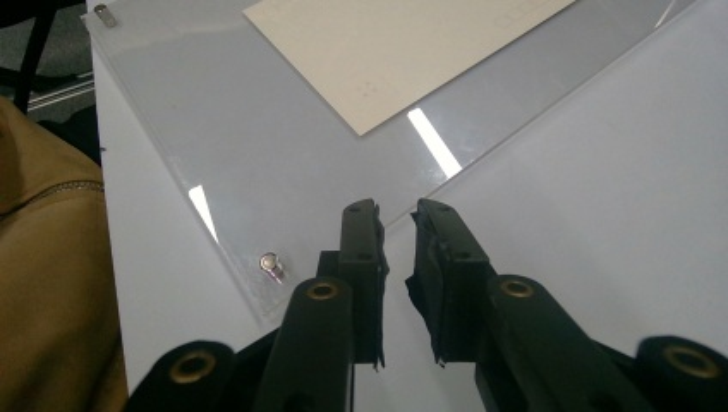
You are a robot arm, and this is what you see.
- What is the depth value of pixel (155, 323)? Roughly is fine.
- 0.16 metres.
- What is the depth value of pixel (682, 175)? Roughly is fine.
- 0.17 metres.
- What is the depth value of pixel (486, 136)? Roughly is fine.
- 0.19 metres.
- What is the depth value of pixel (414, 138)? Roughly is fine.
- 0.19 metres.
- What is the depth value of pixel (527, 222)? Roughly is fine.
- 0.16 metres.
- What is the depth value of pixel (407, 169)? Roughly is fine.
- 0.18 metres.
